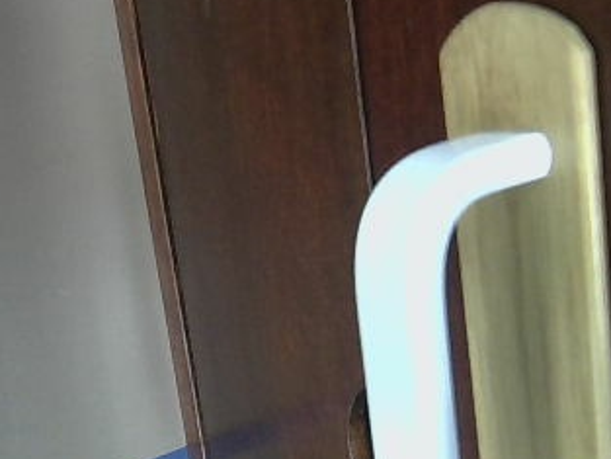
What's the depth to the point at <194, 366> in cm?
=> Roughly 29.1 centimetres from the viewpoint.
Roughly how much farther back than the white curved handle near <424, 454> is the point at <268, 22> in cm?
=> 6.4 centimetres, approximately.
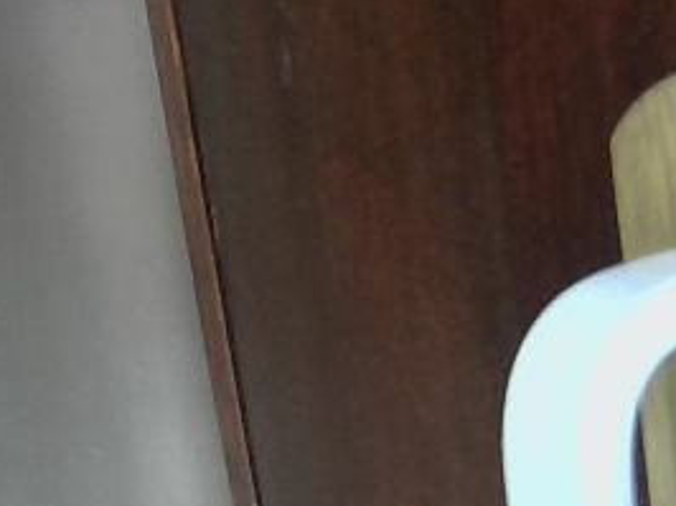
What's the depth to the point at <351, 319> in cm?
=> Roughly 23.2 centimetres from the viewpoint.
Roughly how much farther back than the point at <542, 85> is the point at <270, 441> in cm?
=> 9.1 centimetres, approximately.
